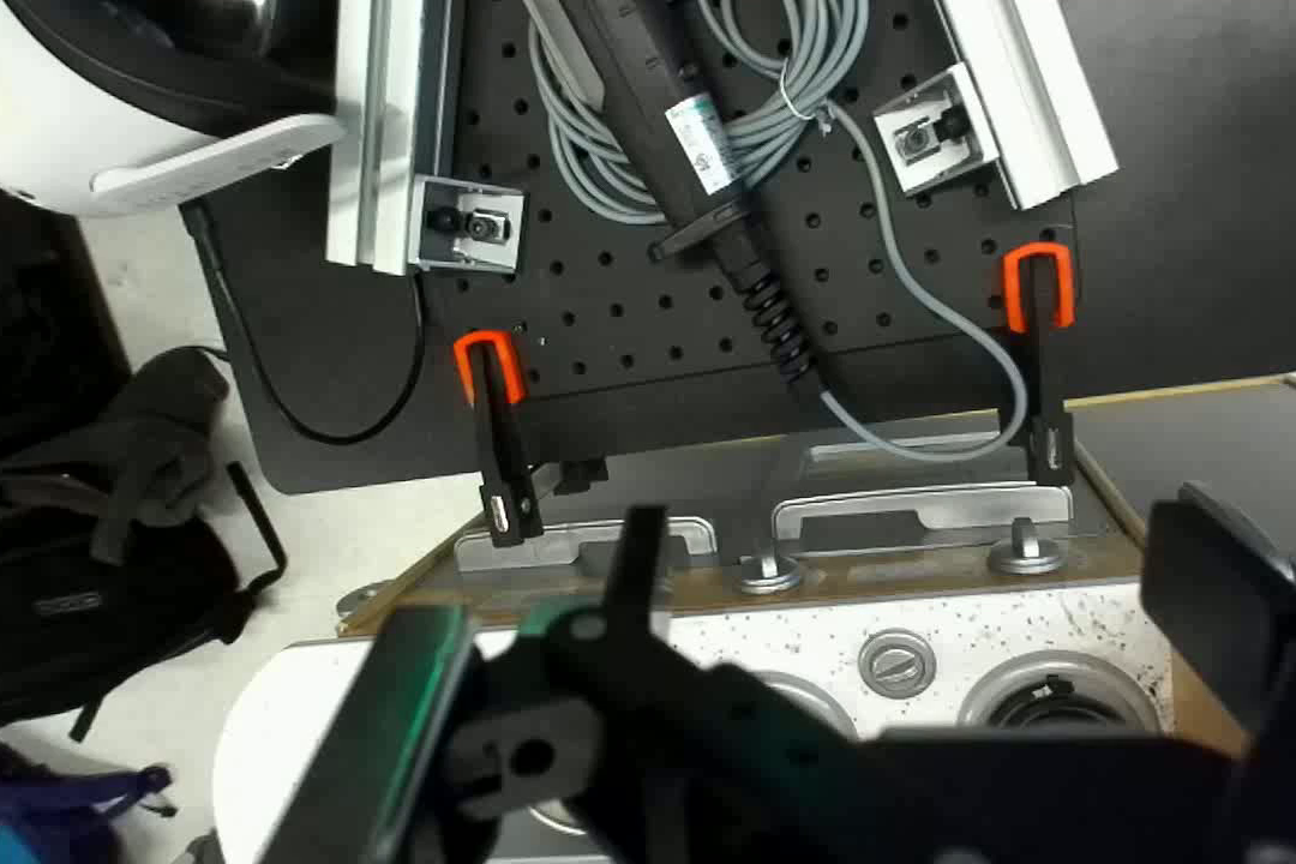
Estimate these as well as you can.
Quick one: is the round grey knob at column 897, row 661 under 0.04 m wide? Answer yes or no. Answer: no
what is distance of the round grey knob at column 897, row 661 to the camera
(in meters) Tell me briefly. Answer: Looks like 0.612 m.
